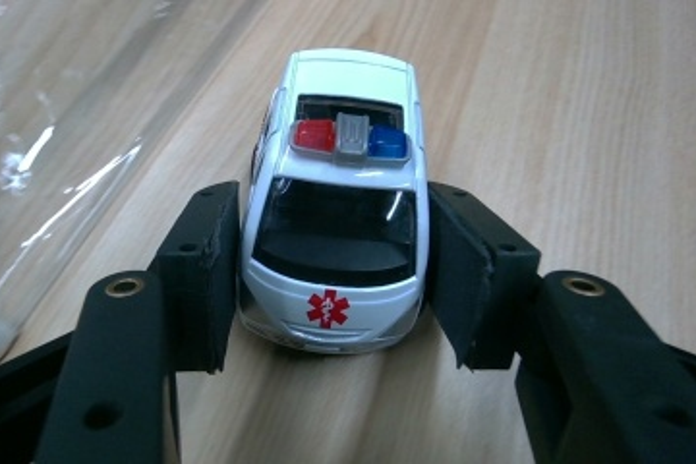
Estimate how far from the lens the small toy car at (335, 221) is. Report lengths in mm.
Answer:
88
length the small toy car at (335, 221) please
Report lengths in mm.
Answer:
71
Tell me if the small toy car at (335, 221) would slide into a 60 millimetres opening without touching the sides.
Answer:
yes
